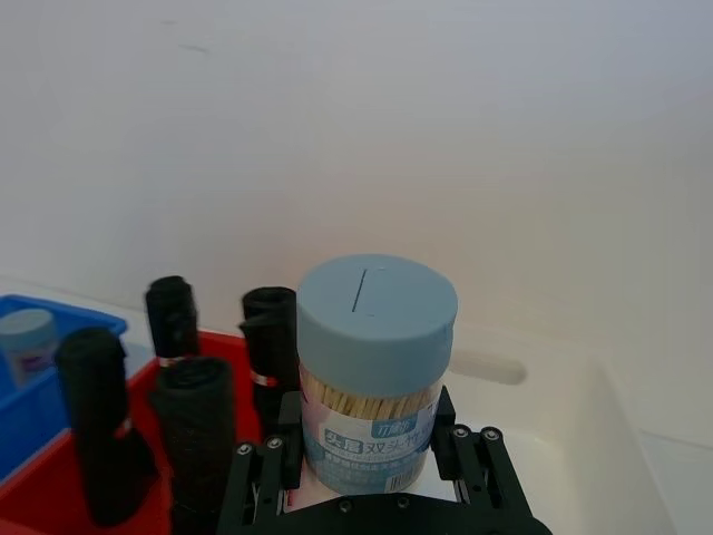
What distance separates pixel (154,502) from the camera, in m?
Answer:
0.367
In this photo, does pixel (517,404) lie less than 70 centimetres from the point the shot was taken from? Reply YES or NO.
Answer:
YES
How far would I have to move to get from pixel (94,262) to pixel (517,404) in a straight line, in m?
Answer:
0.586
